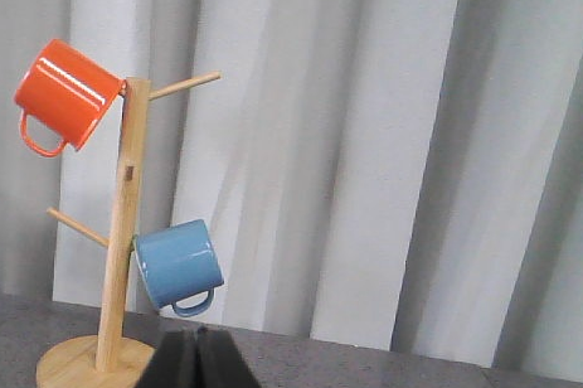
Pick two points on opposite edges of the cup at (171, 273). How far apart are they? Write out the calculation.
Real size ≈ 6.7 cm
Edge pixels: (143, 283), (215, 259)
Size in the image = √((215 - 143)² + (283 - 259)²) = 76 px
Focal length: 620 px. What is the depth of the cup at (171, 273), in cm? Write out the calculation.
Depth = focal length × real size / size in the image = 620 × 6.7 / 76 = 54.7 cm
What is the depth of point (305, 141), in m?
0.681
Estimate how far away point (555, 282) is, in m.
0.714
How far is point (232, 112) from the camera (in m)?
0.659
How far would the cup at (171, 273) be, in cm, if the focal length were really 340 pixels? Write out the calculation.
Depth = focal length × real size / size in the image = 340 × 6.7 / 76 = 30.0 cm
